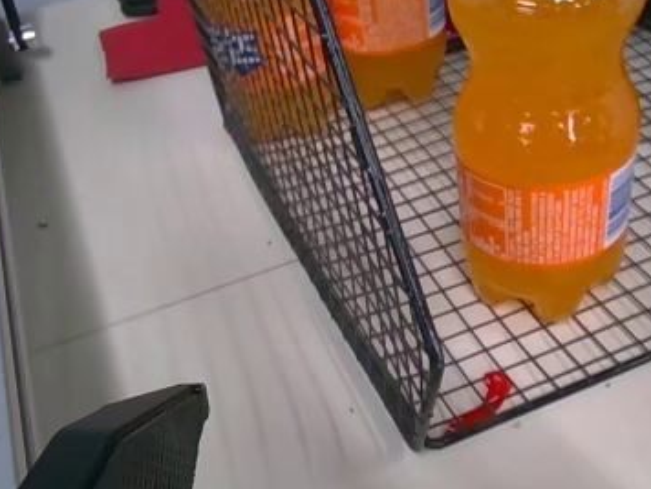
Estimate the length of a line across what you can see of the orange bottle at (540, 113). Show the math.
Actual span ≈ 6.1 cm
Opposite edges: (454, 113), (639, 113)
Span in the image = 639 − 454 = 185 px
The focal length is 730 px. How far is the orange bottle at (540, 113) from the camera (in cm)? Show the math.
Depth = focal length × actual span / span in the image = 730 × 6.1 / 185 = 24.1 cm
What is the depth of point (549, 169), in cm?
23.5
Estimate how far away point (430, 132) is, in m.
0.390
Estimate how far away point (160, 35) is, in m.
0.478
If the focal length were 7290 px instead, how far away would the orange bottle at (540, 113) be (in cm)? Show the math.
Depth = focal length × actual span / span in the image = 7290 × 6.1 / 185 = 240.4 cm
